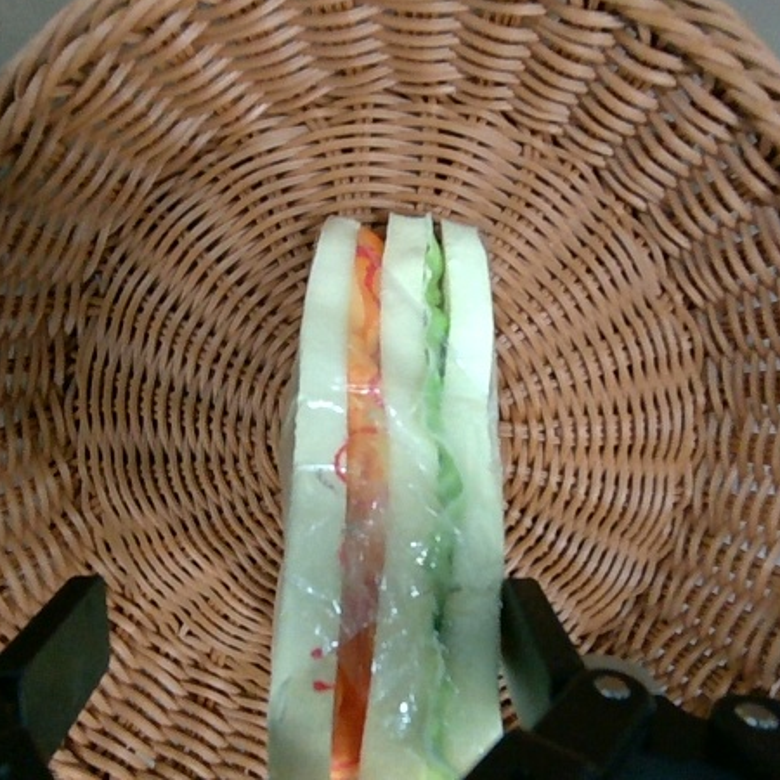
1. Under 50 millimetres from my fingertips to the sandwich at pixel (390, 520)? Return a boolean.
true
